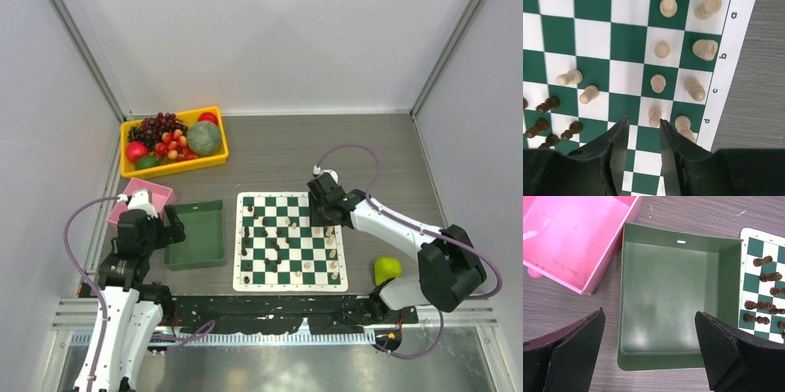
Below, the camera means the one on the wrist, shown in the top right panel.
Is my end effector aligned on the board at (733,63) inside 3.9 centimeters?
nope
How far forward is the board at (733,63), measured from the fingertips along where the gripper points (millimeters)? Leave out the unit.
60
